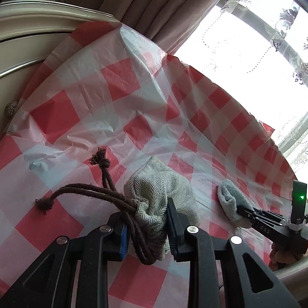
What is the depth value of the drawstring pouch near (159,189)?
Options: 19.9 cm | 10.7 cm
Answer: 10.7 cm
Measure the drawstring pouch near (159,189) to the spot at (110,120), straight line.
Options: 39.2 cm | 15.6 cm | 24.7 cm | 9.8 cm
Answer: 15.6 cm
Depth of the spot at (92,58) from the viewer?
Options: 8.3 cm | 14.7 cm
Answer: 14.7 cm
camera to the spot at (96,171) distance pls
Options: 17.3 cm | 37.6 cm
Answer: 17.3 cm
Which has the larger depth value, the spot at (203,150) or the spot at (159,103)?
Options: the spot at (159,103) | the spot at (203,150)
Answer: the spot at (203,150)
